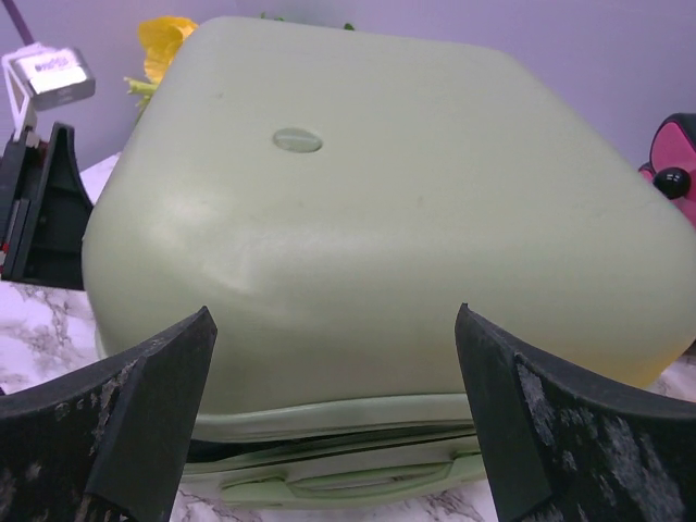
**I want the depth gap: how far behind the spot at pixel (36, 475) is the spot at pixel (245, 221)?**
11.1 cm.

**Could you work out the distance between the spot at pixel (499, 313) and the spot at pixel (572, 420)?**
11.8 cm.

**How far does the camera sit from the spot at pixel (119, 213)?**
18.2 cm.

**What distance separates the spot at pixel (499, 313) from the camera?**
18.6 cm.

